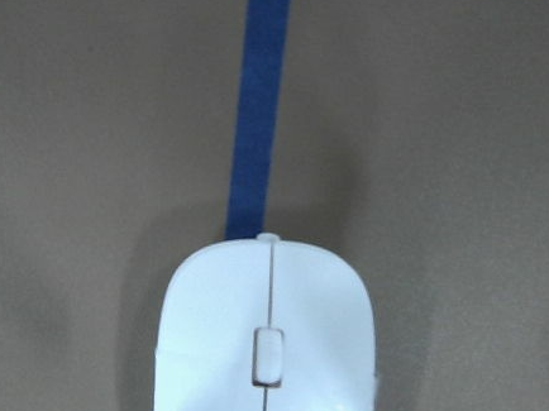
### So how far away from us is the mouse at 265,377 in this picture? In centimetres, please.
14.8 cm.

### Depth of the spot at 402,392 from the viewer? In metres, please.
0.179 m.

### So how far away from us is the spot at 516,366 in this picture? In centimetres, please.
17.7 cm.

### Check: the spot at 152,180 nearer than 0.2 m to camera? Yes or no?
Yes.

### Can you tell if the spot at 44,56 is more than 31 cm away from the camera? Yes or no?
No.

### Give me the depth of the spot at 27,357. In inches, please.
6.6 in.

